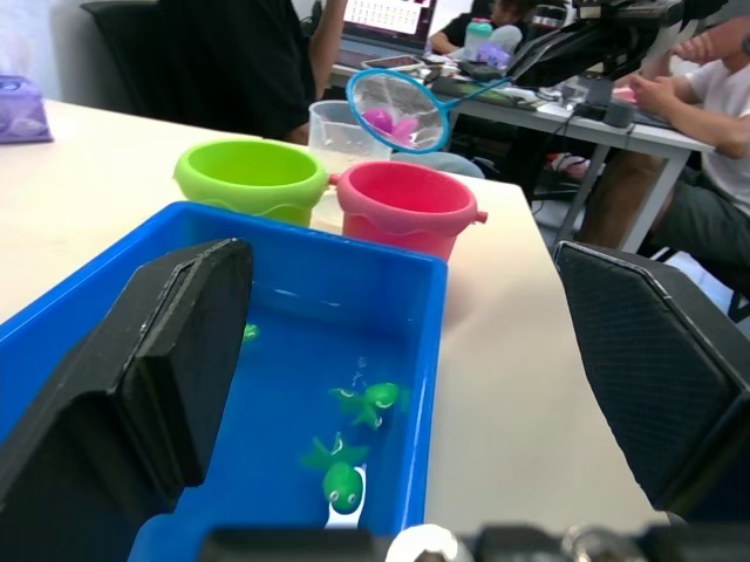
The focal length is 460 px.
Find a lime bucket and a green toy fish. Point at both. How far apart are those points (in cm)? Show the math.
Lime bucket: pixel (230, 170), depth ≈ 41.6 cm
Green toy fish: pixel (342, 482), depth ≈ 21.6 cm
Difference across the image ≈ 22.7 cm
Depth difference = 41.6 − 21.6 = 20.0 cm
Distance = √(difference across the image² + depth difference²) = √(22.7² + 20.0²) = 30.3 cm
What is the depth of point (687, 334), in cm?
6.2
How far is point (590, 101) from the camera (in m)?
1.227
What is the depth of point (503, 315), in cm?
39.3
